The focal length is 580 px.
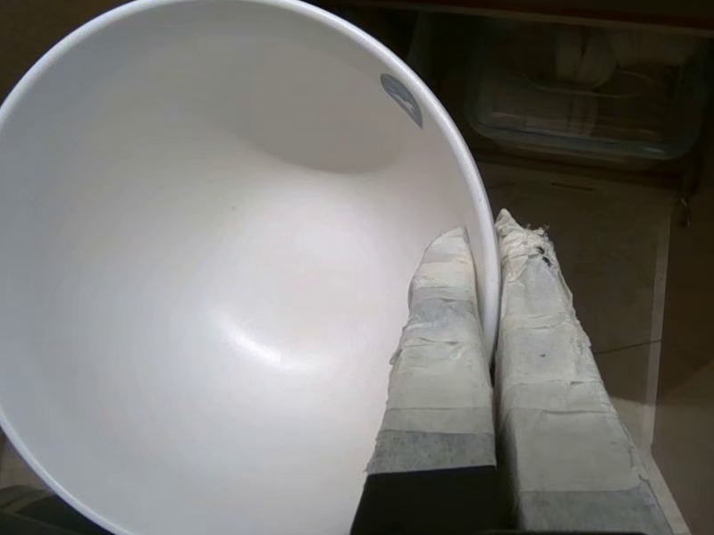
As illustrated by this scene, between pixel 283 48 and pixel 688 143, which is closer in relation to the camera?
pixel 283 48

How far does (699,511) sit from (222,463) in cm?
65.6

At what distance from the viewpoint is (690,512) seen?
2.062 ft

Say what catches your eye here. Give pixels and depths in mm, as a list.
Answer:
- white bowl (204,271): 173 mm

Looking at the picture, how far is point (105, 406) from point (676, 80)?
0.786 meters

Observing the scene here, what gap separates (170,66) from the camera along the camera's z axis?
0.465 feet

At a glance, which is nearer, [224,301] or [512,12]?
[224,301]

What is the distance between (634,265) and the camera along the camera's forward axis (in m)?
0.951

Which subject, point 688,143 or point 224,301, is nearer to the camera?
point 224,301

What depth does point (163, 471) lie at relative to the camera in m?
0.147

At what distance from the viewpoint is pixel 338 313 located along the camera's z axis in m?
0.170

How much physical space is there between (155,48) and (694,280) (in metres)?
0.745

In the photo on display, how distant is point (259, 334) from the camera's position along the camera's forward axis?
17.4 cm

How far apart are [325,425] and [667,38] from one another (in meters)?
0.750

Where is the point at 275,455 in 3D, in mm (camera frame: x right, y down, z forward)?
(-21, 49, 153)

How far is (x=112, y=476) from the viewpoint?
0.141m

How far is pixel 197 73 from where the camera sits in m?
0.145

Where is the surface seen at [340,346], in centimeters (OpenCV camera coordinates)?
(-0.4, 2.3, 16.8)
